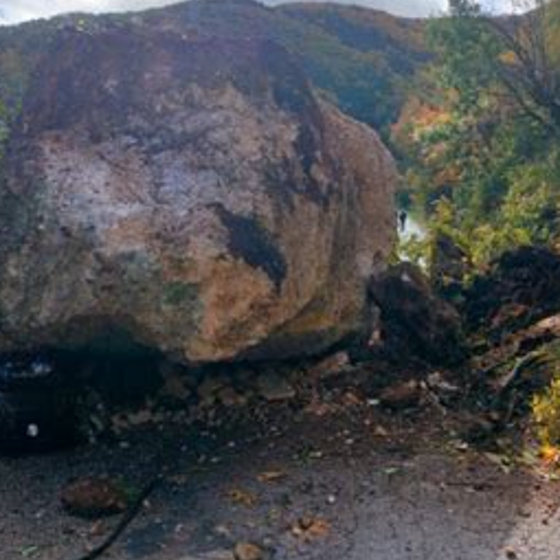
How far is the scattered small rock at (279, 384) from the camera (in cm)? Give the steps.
Edges: (258, 388), (295, 388)
Physical span ≈ 28.6 cm
Apparent span = 295 − 258 = 37 px
Focal length ≈ 820 px
Depth = focal length × physical span / apparent span = 820 × 28.6 / 37 = 633.8 cm
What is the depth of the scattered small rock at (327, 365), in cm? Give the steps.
Edges: (309, 375), (349, 358)
Physical span ≈ 35.4 cm
Apparent span = √((349 − 309)² + (375 − 358)²) = 43 px
Depth = focal length × physical span / apparent span = 820 × 35.4 / 43 = 675.1 cm
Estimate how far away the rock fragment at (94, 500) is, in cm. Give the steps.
Edges: (61, 503), (128, 495)
Physical span ≈ 38.1 cm
Apparent span = √((128 − 61)² + (503 − 495)²) = 67 px
Depth = focal length × physical span / apparent span = 820 × 38.1 / 67 = 466.3 cm
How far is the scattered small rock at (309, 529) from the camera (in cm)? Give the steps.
Edges: (290, 527), (329, 529)
Physical span ≈ 20.9 cm
Apparent span = √((329 − 290)² + (529 − 527)²) = 39 px
Depth = focal length × physical span / apparent span = 820 × 20.9 / 39 = 439.4 cm
